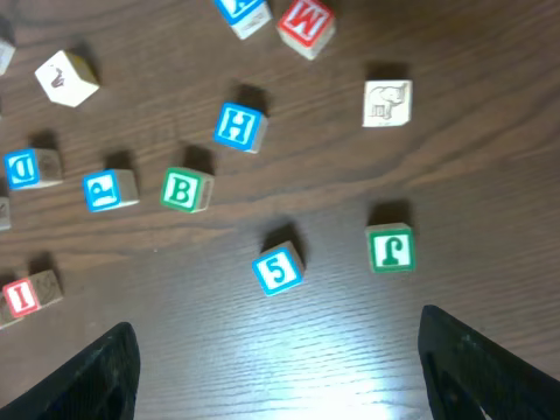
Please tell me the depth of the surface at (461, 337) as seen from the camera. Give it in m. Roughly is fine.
0.08 m
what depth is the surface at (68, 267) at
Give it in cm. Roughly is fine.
35 cm
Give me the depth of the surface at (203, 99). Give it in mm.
316 mm
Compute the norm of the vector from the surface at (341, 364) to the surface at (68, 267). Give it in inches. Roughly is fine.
10 in
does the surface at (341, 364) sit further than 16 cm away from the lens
Yes
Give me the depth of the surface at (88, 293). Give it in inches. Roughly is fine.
14 in
